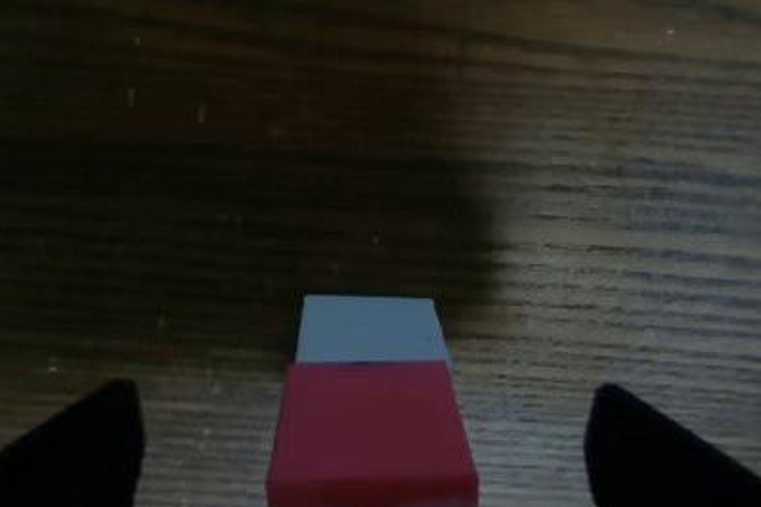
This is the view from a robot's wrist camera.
### Estimate depth: the red cube. No need to be exact.
8 centimetres

